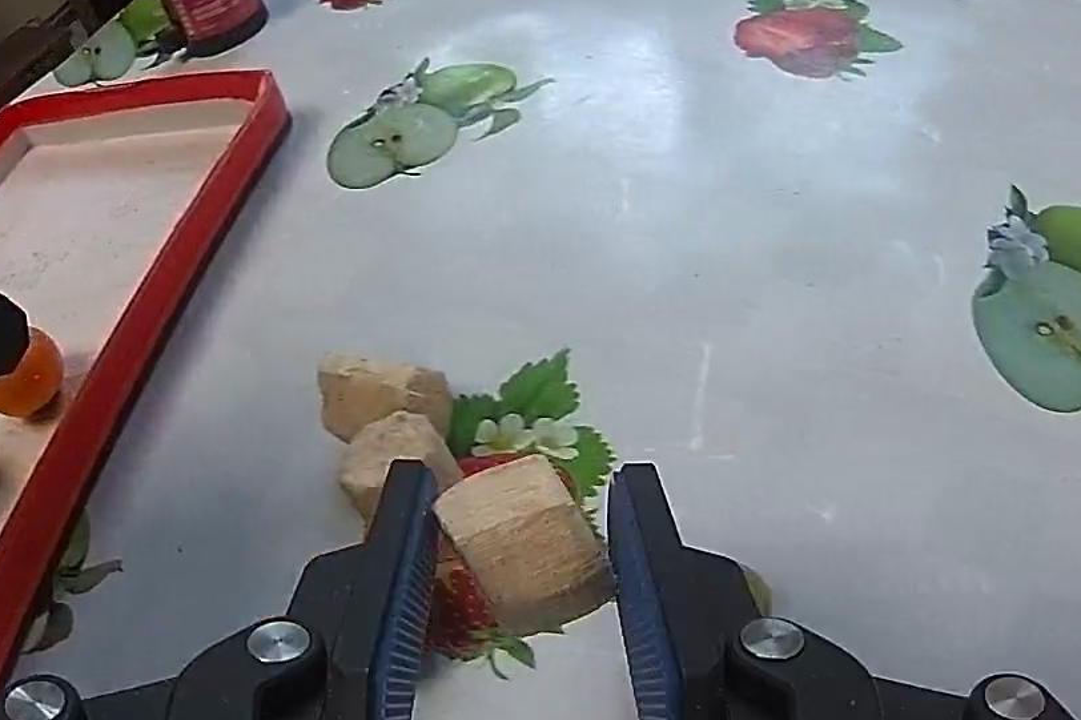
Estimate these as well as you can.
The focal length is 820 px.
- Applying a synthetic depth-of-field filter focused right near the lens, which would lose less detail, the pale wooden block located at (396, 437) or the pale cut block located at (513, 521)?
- The pale cut block
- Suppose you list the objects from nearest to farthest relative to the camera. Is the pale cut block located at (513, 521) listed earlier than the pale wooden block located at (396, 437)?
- Yes
